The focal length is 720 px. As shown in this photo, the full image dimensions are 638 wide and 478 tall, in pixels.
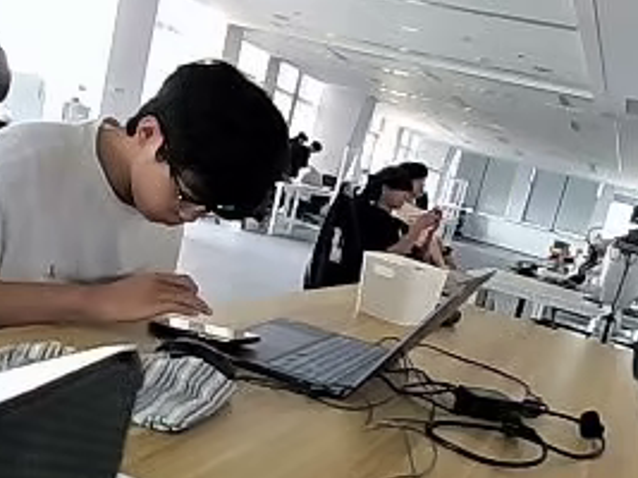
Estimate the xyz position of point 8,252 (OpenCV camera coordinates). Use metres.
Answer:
(-0.367, 0.018, 0.931)

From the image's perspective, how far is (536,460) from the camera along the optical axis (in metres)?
0.75

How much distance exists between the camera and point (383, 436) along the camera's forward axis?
29.18 inches

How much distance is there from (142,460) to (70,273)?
421 millimetres

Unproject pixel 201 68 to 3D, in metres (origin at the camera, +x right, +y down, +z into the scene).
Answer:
(-0.146, -0.218, 0.975)

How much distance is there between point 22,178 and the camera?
0.94 metres

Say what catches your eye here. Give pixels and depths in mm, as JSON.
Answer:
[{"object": "open laptop", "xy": [340, 350], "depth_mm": 965}]

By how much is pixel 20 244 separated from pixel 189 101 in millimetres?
268

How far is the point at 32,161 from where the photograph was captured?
0.95 metres

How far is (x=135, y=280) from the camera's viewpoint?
0.94 meters

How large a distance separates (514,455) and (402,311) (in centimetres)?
50.7

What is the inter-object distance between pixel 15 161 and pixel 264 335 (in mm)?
367

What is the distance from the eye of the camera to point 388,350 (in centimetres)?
99.5

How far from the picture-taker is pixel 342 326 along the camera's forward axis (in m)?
1.15

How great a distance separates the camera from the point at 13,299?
0.89 meters
